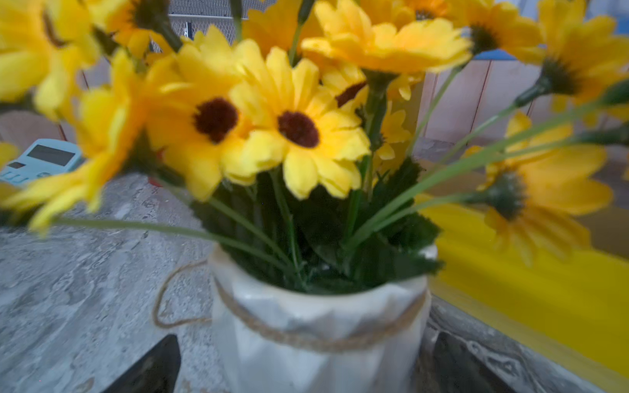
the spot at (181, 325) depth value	6 inches
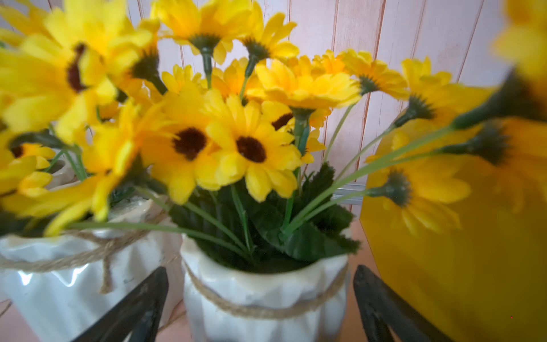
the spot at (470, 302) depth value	3 inches
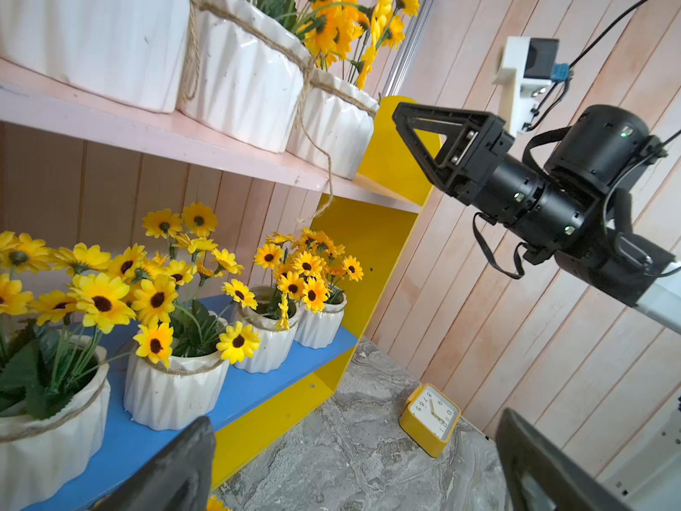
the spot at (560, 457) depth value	3 inches
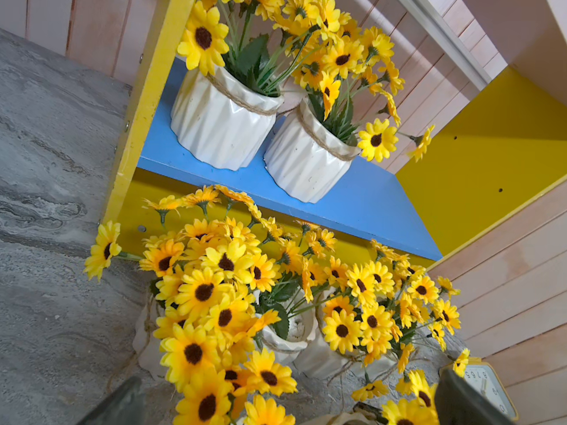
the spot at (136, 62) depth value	20 inches
